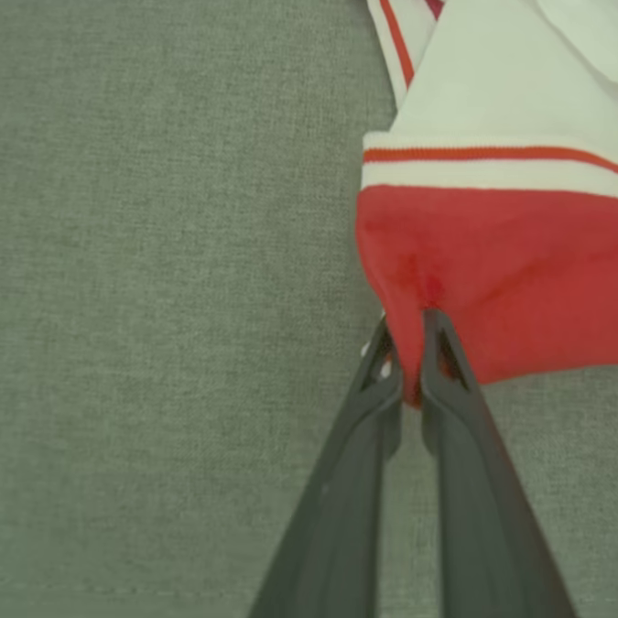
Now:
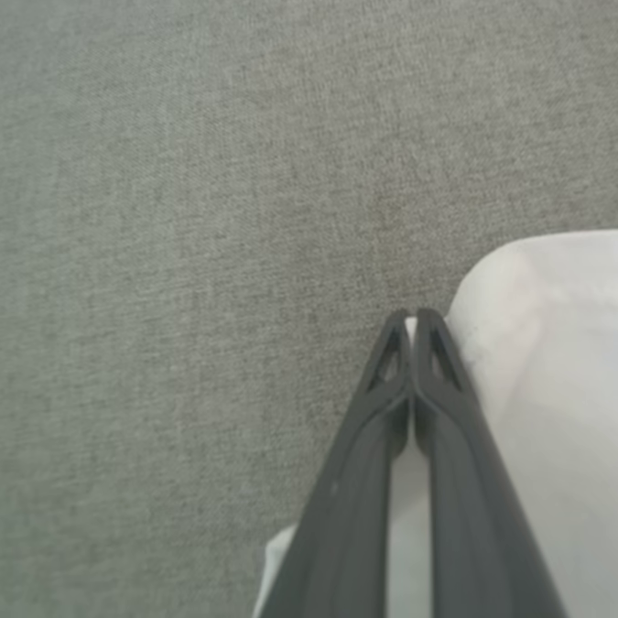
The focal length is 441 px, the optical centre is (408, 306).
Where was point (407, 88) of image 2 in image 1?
out of view
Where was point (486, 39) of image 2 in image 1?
out of view
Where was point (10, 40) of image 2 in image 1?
out of view
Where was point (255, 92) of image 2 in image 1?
out of view
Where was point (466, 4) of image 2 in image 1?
out of view
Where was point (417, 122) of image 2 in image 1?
out of view
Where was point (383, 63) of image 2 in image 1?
out of view
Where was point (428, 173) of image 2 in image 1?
out of view
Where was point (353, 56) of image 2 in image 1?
out of view
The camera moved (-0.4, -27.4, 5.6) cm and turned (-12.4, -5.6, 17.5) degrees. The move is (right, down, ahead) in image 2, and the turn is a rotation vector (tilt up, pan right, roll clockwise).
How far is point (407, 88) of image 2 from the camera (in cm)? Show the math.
Match in image 1: out of view, so can't triangulate
Depth: about 9.5 cm
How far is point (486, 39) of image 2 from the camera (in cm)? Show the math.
Match in image 1: out of view, so can't triangulate
Depth: about 9.5 cm
